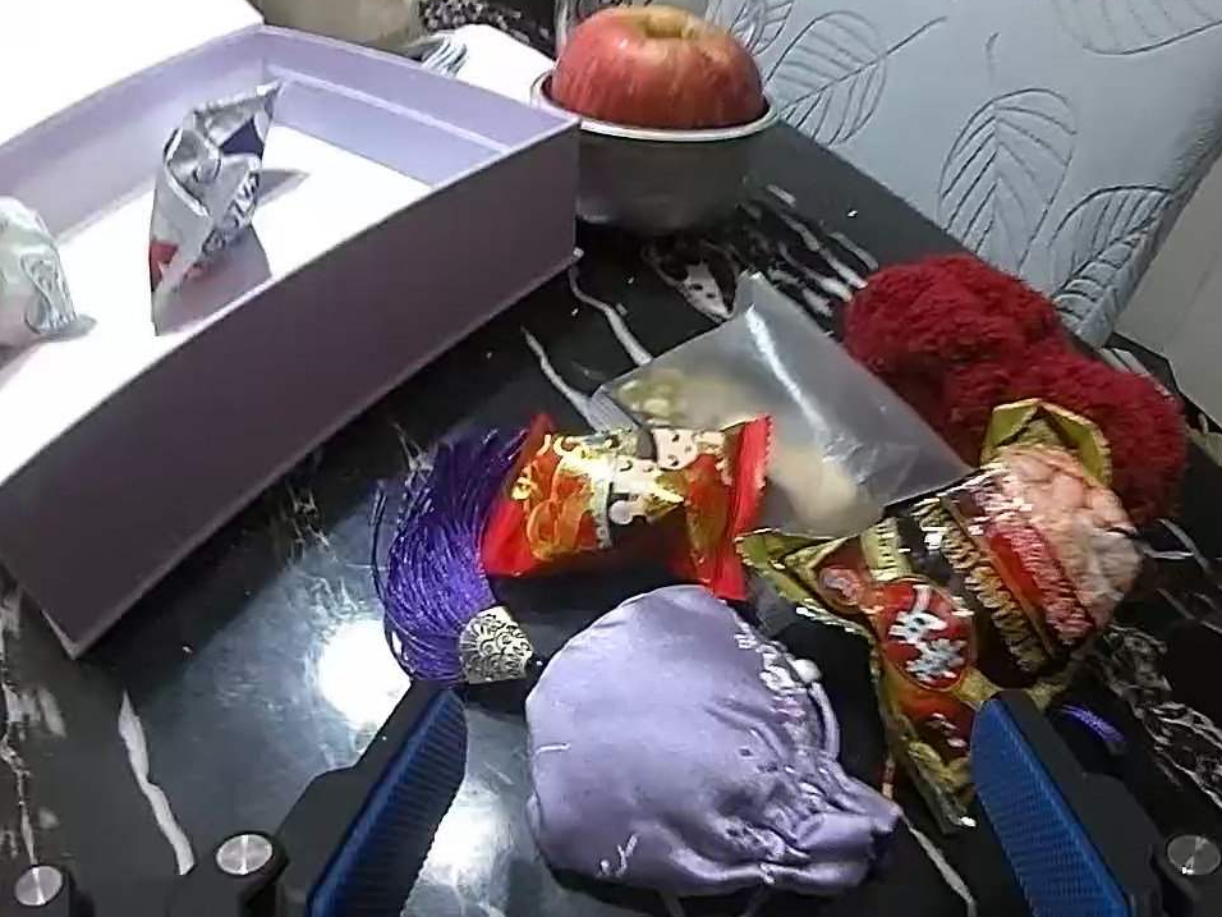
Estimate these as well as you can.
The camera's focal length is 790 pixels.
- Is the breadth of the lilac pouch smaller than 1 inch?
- no
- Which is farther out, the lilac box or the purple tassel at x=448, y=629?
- the lilac box
